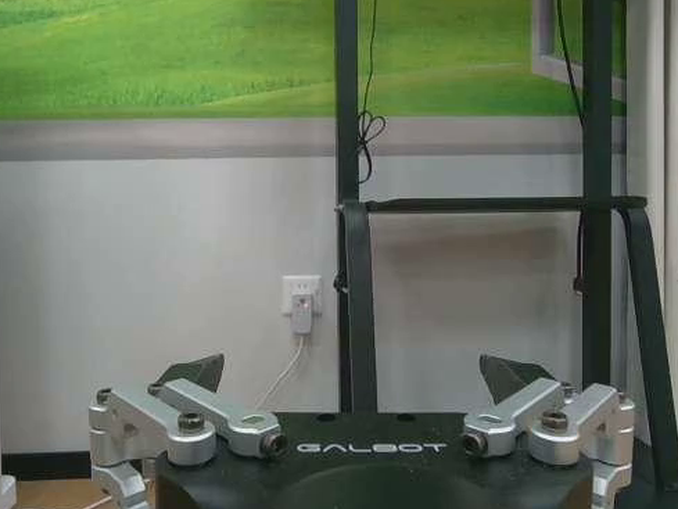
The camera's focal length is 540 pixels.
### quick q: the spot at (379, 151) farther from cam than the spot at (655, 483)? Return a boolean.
True

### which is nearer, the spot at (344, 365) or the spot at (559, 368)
spot at (344, 365)

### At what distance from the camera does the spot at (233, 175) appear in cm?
115.6

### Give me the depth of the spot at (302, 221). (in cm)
117.5

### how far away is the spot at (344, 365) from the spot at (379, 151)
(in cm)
46.1

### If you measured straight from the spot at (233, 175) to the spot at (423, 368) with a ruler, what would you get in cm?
59.5

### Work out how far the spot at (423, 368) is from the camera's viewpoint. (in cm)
122.0

